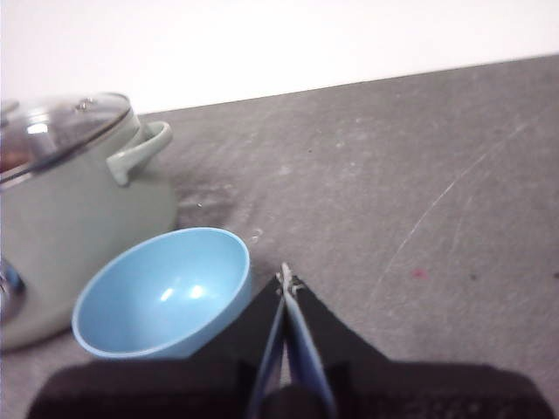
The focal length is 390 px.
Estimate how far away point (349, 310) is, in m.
0.287
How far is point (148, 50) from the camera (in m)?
0.813
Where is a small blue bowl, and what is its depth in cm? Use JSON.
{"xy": [162, 292], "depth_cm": 31.7}
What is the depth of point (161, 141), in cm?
32.2
